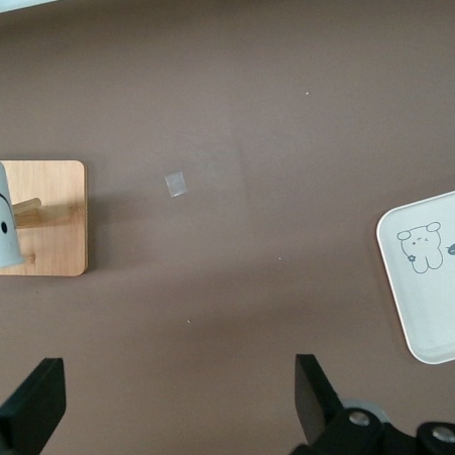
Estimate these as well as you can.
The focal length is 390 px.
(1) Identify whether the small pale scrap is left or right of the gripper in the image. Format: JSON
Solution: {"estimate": "left"}
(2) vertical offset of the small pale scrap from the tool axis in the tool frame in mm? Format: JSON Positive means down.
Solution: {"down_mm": -77}
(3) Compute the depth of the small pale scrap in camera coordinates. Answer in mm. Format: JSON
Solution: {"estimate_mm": 539}
